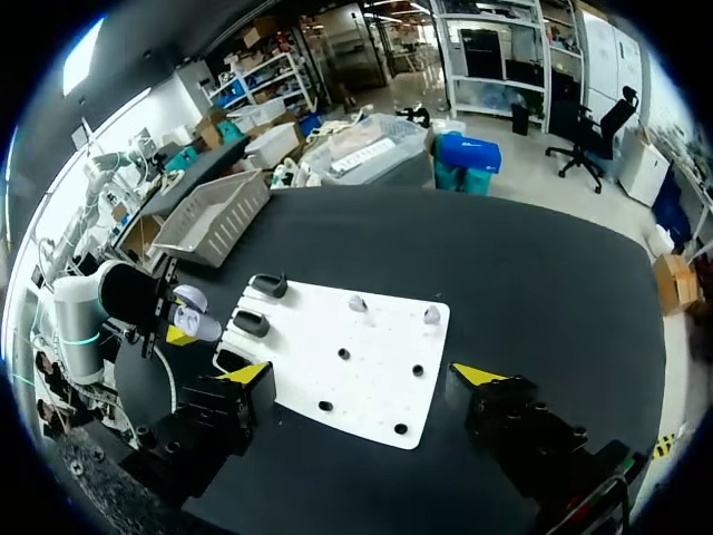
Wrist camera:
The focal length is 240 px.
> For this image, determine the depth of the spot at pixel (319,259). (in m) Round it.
Roughly 0.35 meters from the viewpoint.
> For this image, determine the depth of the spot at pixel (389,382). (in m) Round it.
Roughly 0.22 meters from the viewpoint.
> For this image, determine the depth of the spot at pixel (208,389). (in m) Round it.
Roughly 0.06 meters from the viewpoint.
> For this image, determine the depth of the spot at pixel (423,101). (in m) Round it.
Roughly 2.71 meters from the viewpoint.
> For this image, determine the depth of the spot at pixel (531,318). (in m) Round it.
Roughly 0.22 meters from the viewpoint.
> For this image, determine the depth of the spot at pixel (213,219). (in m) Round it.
Roughly 0.37 meters from the viewpoint.
